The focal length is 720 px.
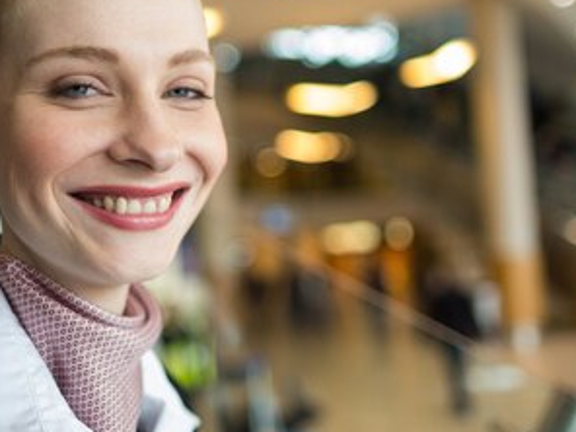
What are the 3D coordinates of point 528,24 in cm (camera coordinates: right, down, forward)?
(444, -355, 1332)

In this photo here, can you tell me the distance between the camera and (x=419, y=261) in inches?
634

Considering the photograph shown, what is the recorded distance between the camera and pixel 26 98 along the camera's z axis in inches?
34.6

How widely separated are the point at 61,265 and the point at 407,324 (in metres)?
3.20

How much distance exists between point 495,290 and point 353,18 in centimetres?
984

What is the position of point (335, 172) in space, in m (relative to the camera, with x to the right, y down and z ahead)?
(1.20, -1.12, 18.35)

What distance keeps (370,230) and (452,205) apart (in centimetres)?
271

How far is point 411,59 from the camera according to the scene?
12.3 metres

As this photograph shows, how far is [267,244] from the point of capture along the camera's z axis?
19.1ft

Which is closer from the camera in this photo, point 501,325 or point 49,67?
point 49,67

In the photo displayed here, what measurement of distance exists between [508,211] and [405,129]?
5.43 meters

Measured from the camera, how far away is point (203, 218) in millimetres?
5011

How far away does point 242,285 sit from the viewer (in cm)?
582

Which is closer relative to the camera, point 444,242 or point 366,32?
point 366,32

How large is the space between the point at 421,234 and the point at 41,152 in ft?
51.2

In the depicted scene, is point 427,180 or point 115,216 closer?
point 115,216

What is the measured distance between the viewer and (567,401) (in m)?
2.47

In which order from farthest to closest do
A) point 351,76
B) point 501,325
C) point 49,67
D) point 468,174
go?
1. point 468,174
2. point 501,325
3. point 351,76
4. point 49,67

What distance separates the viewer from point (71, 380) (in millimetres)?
939

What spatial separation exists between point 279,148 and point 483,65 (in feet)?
15.9

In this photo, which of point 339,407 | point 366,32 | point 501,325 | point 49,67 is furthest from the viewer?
point 501,325

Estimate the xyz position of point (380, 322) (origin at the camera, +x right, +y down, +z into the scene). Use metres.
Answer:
(0.57, 0.65, 4.49)

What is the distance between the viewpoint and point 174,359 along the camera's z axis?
5.33 meters
